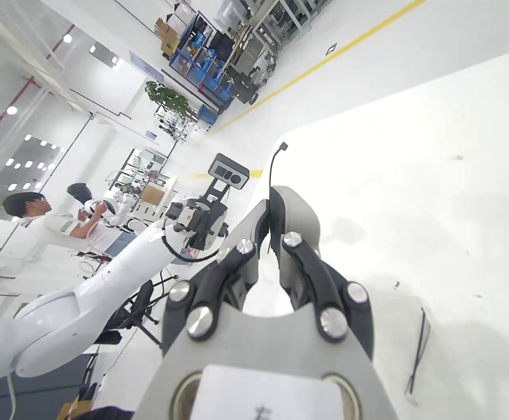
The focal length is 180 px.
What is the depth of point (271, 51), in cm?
339.5
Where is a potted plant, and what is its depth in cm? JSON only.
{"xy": [170, 100], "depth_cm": 484.5}
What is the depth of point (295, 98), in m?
2.324
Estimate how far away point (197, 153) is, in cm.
525.8
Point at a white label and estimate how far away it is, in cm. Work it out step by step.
Location: (262, 391)
Edges: (197, 392), (341, 392)
Size in the image = 341 - 197 = 144 px
Physical size ≈ 3.7 cm
Distance from the camera = focal length × physical size / size in the image = 180 × 3.7 / 144 = 4.6 cm
